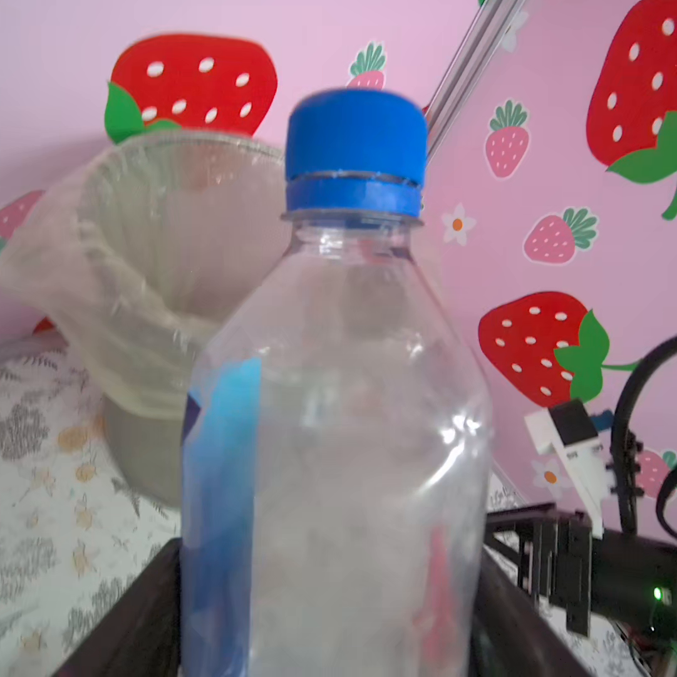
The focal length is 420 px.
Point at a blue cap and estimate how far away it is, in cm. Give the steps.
Location: (356, 133)
Edges: (286, 148), (426, 155)
Span in the image = sqrt((426 - 286)^2 + (155 - 148)^2) = 140 px
True span: about 2.7 cm
Depth = focal length * true span / span in the image = 420 * 2.7 / 140 = 8.1 cm
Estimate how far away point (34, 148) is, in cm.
38.7
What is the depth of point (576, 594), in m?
0.275
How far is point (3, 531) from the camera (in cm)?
38.4
